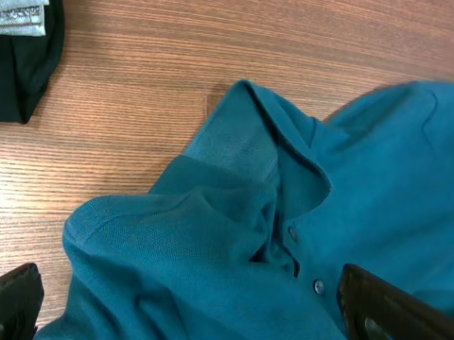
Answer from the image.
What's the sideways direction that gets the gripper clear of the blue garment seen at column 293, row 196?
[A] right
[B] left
[B] left
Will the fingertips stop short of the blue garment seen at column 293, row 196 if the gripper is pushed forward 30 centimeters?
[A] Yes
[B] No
[B] No
